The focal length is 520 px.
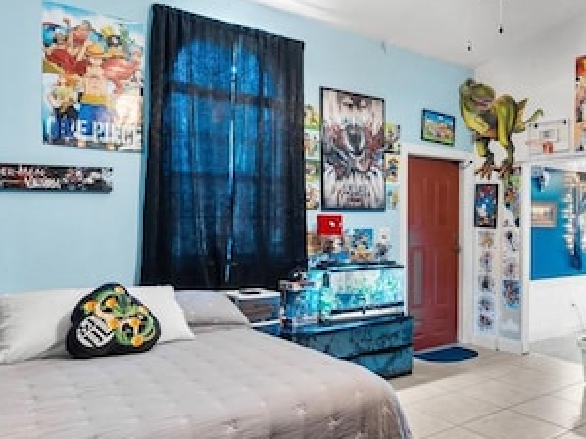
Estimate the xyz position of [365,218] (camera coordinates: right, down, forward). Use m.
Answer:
(0.66, -0.01, 4.48)

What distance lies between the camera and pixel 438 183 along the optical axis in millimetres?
5025

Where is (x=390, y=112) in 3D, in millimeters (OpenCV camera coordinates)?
(918, -971, 4635)

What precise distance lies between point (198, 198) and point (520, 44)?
3255 mm

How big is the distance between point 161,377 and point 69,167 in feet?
5.38

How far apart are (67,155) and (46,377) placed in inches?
58.2

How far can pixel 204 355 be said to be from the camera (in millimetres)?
2560

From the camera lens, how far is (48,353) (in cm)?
276

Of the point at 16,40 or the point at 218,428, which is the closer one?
the point at 218,428

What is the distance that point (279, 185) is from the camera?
4022 millimetres

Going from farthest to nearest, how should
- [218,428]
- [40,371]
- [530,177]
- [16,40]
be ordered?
[530,177], [16,40], [40,371], [218,428]

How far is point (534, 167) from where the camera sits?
4656mm

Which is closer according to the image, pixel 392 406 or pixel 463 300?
pixel 392 406

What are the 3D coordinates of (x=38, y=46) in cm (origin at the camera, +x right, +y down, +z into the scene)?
(-138, -98, 332)

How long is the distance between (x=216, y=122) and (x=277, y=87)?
1.86ft

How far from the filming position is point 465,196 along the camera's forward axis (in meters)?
5.10

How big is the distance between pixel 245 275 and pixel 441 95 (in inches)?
104

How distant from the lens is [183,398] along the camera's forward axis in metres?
1.96

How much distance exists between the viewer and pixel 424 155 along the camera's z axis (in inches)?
191

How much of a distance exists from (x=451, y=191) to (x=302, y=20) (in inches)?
86.8

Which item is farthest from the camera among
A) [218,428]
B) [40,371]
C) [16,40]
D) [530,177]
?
[530,177]

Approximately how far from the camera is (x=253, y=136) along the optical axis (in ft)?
12.9

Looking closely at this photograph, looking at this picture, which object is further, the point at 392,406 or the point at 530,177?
the point at 530,177
